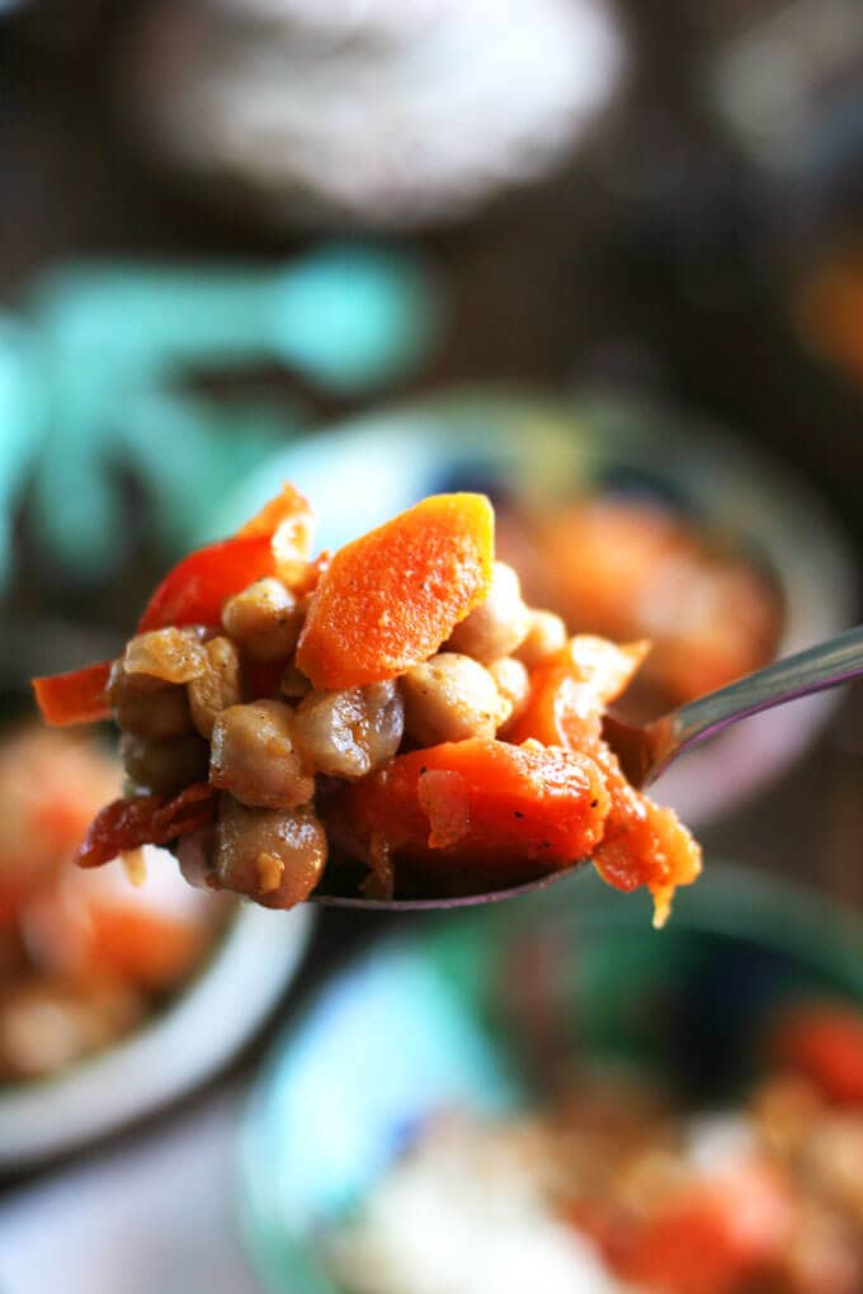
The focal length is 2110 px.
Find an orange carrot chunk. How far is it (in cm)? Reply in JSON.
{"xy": [474, 813], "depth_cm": 20.9}
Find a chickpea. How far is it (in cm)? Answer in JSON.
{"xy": [269, 851], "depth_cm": 20.7}
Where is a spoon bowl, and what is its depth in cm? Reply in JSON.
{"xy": [444, 900], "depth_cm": 22.0}
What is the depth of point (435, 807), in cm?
20.7
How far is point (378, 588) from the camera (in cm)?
20.9
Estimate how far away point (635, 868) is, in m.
0.222
